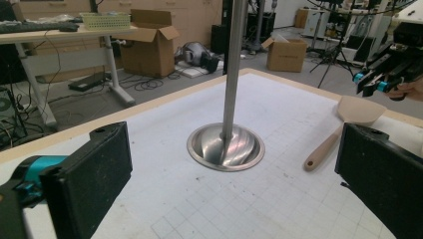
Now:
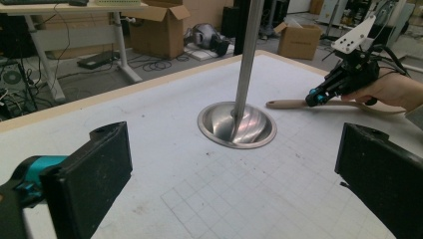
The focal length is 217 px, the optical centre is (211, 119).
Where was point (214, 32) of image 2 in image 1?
[204, 49]
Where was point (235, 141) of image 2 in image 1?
[225, 164]
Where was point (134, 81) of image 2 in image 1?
[126, 101]
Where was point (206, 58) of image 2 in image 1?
[197, 75]
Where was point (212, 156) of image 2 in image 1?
[202, 181]
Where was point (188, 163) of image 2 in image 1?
[178, 190]
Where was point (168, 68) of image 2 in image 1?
[159, 87]
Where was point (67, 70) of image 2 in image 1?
[58, 93]
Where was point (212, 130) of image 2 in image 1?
[202, 154]
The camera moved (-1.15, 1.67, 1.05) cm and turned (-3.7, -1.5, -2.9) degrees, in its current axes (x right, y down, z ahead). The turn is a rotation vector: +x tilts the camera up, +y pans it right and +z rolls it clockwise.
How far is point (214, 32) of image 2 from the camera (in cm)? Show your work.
In image 1: (204, 49)
Lens distortion: small
Without the rotation = (204, 49) rotated by (3.7, 1.5, 2.9) degrees = (214, 33)
Parallax in y = 33 − 32 = 1 px, too small to triangulate
Estimated depth ≈ 258.9 cm
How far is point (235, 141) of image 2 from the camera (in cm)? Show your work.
In image 1: (225, 164)
Lens distortion: small
Without the rotation = (225, 164) rotated by (3.7, 1.5, 2.9) degrees = (229, 150)
Parallax in y = 150 − 141 = 9 px, too small to triangulate
Estimated depth ≈ 36.4 cm
